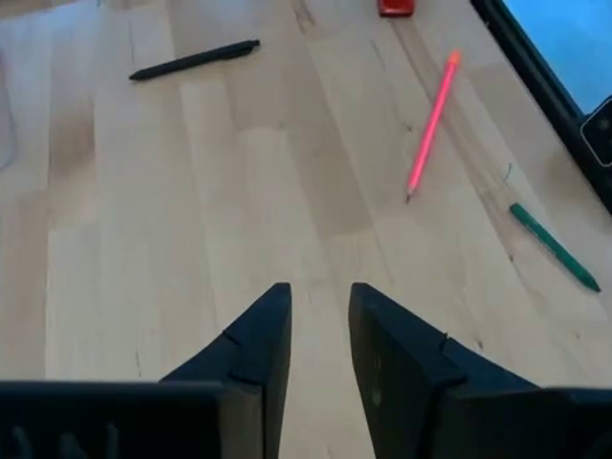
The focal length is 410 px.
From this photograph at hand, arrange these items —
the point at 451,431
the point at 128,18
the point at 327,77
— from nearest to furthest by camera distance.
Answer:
the point at 451,431 → the point at 327,77 → the point at 128,18

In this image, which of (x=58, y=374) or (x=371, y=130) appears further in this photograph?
(x=371, y=130)

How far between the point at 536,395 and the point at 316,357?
28.2cm

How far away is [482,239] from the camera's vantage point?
1.126 ft

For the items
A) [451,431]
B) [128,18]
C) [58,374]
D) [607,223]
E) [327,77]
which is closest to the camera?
[451,431]

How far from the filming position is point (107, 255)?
35.0cm

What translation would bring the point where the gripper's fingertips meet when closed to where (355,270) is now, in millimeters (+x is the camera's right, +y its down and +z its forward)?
(35, 13, 226)

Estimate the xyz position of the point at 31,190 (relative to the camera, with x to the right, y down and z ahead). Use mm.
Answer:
(-266, -38, 383)

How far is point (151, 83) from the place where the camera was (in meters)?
0.434

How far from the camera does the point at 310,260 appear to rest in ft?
1.118

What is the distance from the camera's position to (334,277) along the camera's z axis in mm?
334

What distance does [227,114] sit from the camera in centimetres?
41.1

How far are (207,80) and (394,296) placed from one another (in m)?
0.292

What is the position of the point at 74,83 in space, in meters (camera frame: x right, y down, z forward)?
(-0.255, -0.161, 0.440)

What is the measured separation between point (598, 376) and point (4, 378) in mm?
442

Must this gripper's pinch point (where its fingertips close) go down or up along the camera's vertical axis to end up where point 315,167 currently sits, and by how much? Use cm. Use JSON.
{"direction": "up", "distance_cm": 7.7}

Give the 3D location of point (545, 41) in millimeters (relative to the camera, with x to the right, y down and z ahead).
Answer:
(288, -227, 512)

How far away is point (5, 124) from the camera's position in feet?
1.373

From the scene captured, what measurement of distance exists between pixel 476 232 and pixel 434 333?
0.963 ft

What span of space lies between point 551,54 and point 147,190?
19.10 inches

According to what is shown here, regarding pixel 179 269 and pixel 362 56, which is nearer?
pixel 179 269

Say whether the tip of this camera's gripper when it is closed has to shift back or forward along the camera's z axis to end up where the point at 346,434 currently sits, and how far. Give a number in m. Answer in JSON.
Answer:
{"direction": "forward", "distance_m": 0.176}

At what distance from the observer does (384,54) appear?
0.435 meters

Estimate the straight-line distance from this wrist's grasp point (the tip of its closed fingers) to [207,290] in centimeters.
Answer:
24.2

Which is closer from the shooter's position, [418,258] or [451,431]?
[451,431]

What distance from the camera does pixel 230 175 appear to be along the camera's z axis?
38.0cm

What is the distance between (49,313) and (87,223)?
0.084 meters
